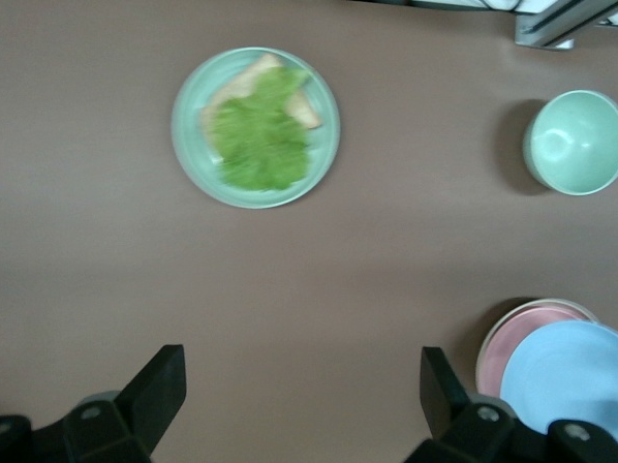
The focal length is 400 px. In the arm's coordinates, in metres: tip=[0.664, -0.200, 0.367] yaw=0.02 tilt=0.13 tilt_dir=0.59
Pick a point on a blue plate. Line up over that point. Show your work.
Blue plate: pixel (198, 160)
Where the gripper would land: (289, 262)
Gap right in the picture ≈ -0.111 m
Gap up in the picture ≈ 0.132 m
Picture right, in the arm's axes = (cos(yaw), sin(yaw)) = (cos(0.02), sin(0.02)) = (1.000, 0.020)
Picture up, in the arm's axes = (-sin(yaw), cos(yaw)) = (-0.020, 1.000)
Move = gap right · picture right + gap up · picture up = -0.111 · (1.000, 0.020) + 0.132 · (-0.020, 1.000) = (-0.114, 0.130) m
Goal = tip + move = (0.664, -0.200) + (-0.114, 0.130) = (0.550, -0.070) m
Length of the move = √((-0.114)² + 0.130²) = 0.173 m
Lined up before moving (within 0.02 m)? 0.173 ≥ 0.02, so no
